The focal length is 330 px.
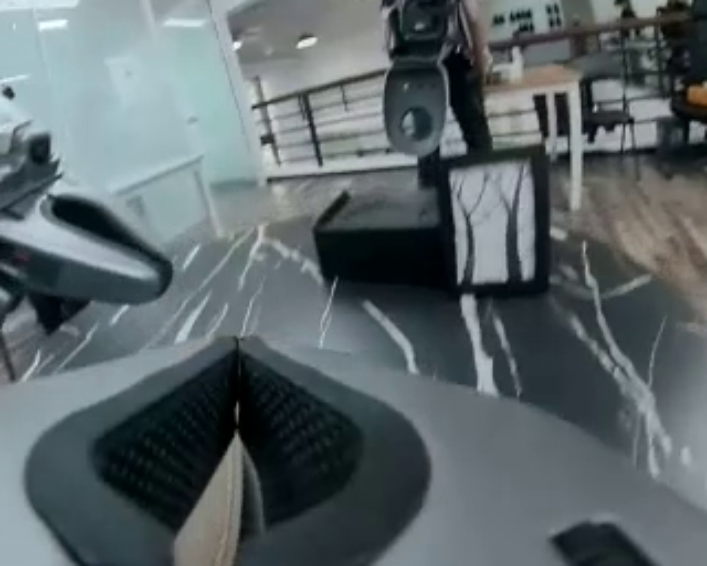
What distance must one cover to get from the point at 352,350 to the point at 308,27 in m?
4.748

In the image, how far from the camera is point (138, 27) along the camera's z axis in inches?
74.64

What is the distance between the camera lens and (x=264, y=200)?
123.07 inches

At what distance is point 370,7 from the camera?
337.2 cm

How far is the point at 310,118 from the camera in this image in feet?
11.023

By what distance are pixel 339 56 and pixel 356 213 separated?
438.2 centimetres

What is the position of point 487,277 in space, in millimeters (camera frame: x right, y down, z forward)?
(145, -2, 382)

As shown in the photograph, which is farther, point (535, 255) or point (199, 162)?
point (199, 162)

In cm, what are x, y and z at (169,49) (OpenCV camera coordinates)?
(-163.7, -213.5, 224.1)

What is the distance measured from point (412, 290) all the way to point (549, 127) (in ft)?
9.141

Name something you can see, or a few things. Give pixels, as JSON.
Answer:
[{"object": "thin tan strip", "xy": [208, 518]}]

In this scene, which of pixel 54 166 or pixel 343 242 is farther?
pixel 343 242

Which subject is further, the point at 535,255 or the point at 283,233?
the point at 283,233

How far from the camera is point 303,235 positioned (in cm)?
60.9

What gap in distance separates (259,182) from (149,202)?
4.908 feet

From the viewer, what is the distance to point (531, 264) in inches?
14.35

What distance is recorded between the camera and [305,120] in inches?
133.54

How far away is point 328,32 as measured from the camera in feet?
11.876
